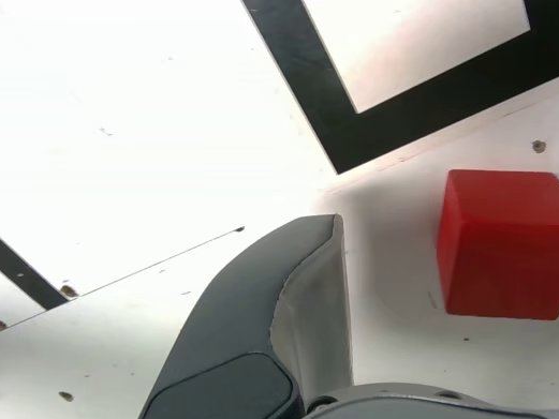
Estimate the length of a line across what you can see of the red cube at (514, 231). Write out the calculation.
True size ≈ 5.4 cm
Opposite edges: (510, 317), (518, 171)
Size in pixels = √((518 - 510)² + (317 - 171)²) = 146 px
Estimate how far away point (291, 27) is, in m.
0.140
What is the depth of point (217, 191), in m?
0.179
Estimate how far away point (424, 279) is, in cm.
19.4
